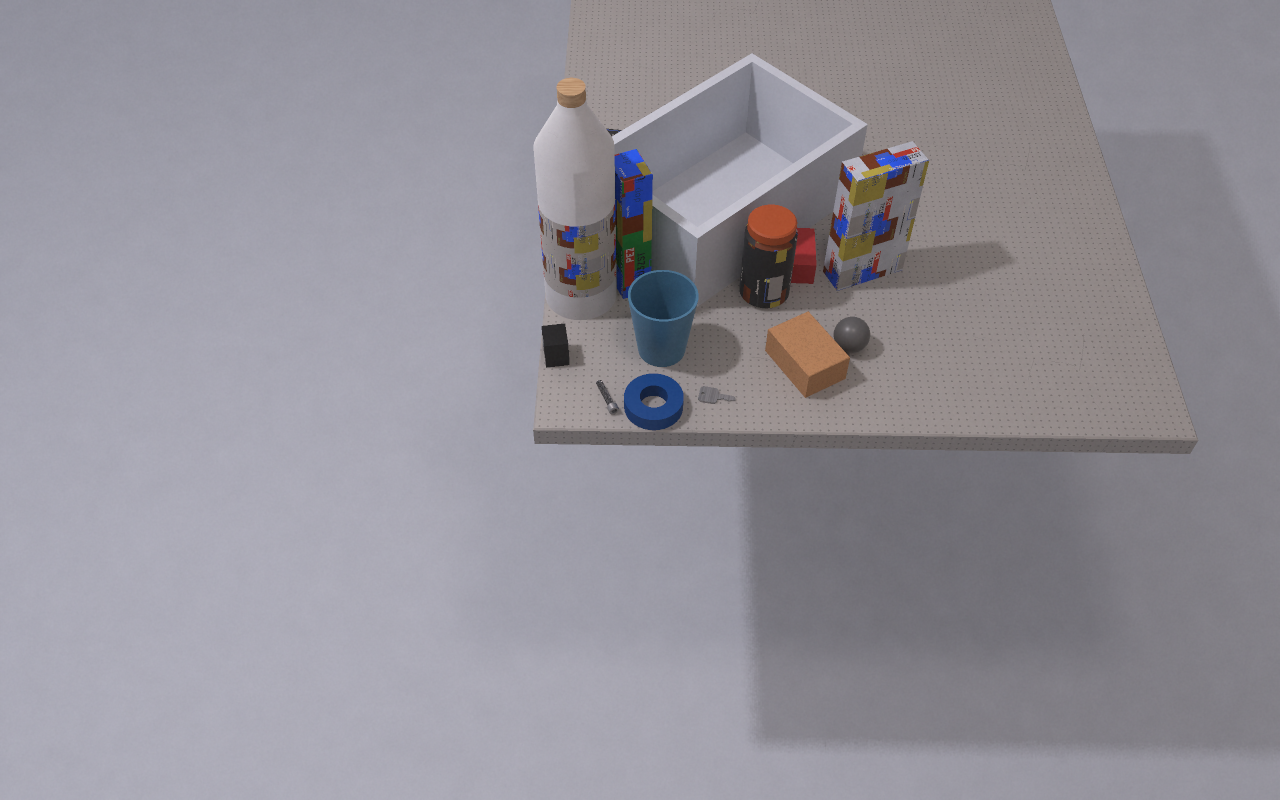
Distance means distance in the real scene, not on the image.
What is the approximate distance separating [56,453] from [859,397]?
1.591m

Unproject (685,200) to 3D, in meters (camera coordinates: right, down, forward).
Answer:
(0.060, -0.263, 1.608)

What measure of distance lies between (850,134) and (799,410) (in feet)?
1.214

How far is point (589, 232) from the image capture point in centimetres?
136.9

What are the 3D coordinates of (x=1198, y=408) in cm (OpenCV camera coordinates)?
(107.3, 1.6, 234.2)

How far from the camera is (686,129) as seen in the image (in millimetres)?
1590

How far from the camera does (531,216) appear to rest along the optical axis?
266.7 centimetres

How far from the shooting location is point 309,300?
2508mm

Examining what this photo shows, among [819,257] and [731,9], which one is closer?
[819,257]

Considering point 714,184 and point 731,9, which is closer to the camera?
point 714,184

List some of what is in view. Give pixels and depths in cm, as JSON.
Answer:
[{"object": "cup", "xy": [662, 303], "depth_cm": 143.4}, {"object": "ball", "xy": [852, 334], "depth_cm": 141.7}]

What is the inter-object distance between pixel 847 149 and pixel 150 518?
1408mm

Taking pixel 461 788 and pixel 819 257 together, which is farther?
pixel 461 788

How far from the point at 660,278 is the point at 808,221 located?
0.267 metres

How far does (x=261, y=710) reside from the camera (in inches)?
76.78

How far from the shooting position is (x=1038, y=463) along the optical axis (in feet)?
7.413

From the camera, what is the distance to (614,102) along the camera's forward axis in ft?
5.709

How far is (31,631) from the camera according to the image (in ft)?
6.678
